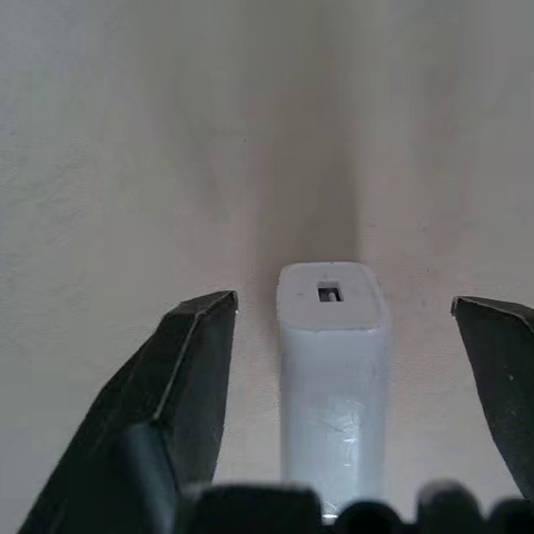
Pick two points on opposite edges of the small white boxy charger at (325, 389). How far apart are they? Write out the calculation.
True size ~ 2.2 cm
Endpoints: (282, 391), (386, 388)
Size in the image = sqrt((386 - 282)**2 + (391 - 388)**2) = 104 px
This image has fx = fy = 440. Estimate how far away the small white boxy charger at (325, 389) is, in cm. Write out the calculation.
Depth = focal length * true size / size in the image = 440 * 2.2 / 104 = 9.3 cm
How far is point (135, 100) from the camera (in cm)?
10.6
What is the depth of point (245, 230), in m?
0.117
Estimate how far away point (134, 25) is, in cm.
9.9
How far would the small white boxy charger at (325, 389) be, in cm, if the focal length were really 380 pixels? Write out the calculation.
Depth = focal length * true size / size in the image = 380 * 2.2 / 104 = 8.0 cm
